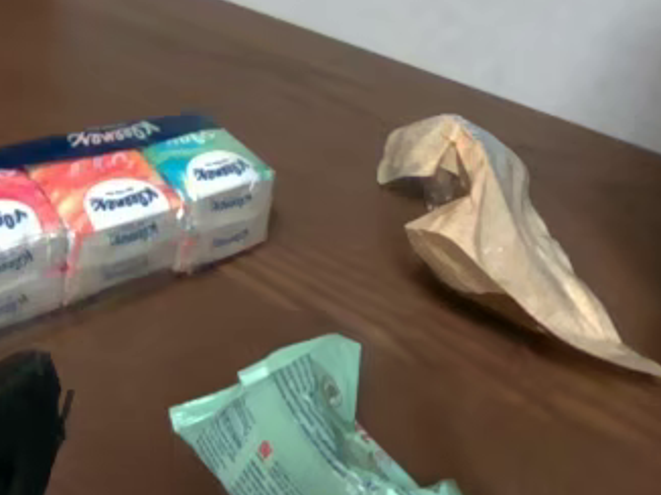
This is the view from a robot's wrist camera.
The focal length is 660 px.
How far ahead of the fingertips, along the approach axis, is the light green packet at (301, 467)? I need it in inches. Roughly is fine.
Answer:
~3 inches
Which way is the tissue pack at (116, 203) from the fingertips, left or right, and how far? I need it in inches. Roughly is fine.
Answer:
left 5 inches
To get the light green packet at (301, 467) straight ahead of the gripper, up or down in its camera view?
Answer:
down
How far past the fingertips, in the pointing direction, is the tissue pack at (116, 203)? I need it in inches. Roughly is fine.
Answer:
~7 inches
Hey, is the beige packet at (485, 244) within 6 inches of your fingertips right now? (yes/no)
Answer:
no
Left or right of the claw is the light green packet at (301, 467)?
Answer:
left
